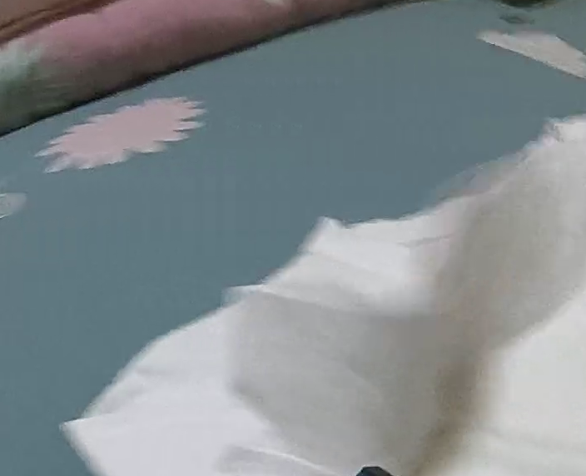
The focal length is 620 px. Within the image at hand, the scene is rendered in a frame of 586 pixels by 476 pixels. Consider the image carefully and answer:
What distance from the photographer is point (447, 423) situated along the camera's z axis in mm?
224

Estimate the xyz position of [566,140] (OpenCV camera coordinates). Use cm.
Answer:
(17.9, -6.7, 37.4)

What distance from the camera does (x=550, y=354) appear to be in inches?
9.56

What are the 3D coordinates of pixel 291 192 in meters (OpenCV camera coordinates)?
(0.000, -0.028, 0.392)

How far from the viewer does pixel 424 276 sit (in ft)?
0.98

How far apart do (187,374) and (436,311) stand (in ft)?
0.38

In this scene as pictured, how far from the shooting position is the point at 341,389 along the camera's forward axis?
0.24m

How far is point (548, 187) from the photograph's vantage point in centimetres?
34.4

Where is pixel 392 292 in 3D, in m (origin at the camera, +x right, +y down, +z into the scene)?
(0.047, 0.024, 0.290)

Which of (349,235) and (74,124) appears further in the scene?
(74,124)

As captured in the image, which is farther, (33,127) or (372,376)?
(33,127)

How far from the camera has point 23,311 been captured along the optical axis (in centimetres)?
33.4

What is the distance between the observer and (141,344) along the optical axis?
292mm

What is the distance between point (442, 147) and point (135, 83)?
0.38m

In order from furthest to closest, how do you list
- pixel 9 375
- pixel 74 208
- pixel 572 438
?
pixel 74 208, pixel 9 375, pixel 572 438

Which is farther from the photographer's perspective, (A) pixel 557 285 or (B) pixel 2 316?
(B) pixel 2 316

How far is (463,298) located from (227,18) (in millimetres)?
498

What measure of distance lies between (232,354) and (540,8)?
60.8 cm

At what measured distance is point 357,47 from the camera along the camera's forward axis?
62.2 cm

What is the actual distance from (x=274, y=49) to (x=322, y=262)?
41.6 centimetres

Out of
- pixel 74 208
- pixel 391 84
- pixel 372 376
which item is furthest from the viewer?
pixel 391 84

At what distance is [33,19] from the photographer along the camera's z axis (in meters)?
0.61

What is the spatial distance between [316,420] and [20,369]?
15.9 centimetres
